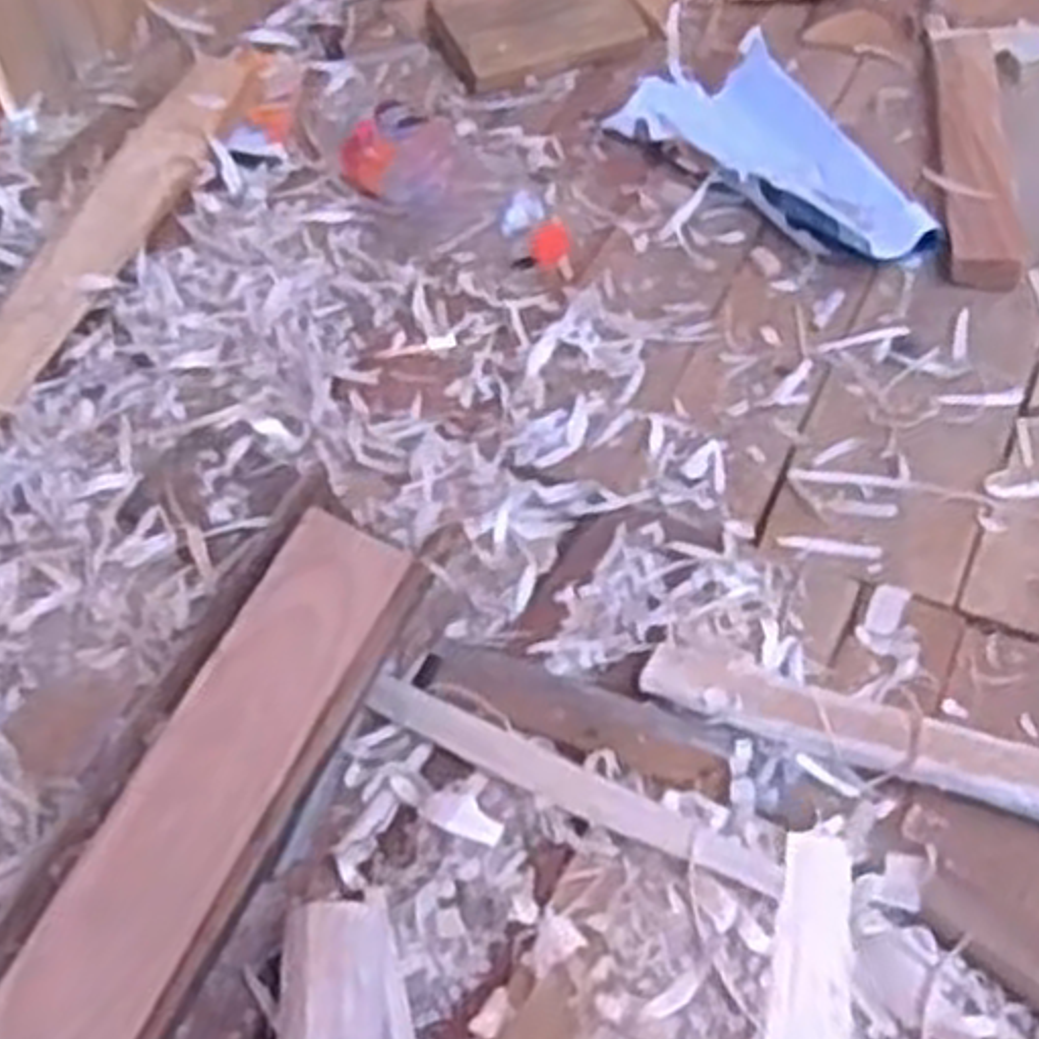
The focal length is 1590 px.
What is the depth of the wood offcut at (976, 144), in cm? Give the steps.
Edges: (954, 30), (991, 291)
Physical span ≈ 19.6 cm
Span in the image = sqrt((991 - 954)^2 + (291 - 30)^2) = 264 px
Distance from the camera = focal length * physical span / span in the image = 1590 * 19.6 / 264 = 118.0 cm
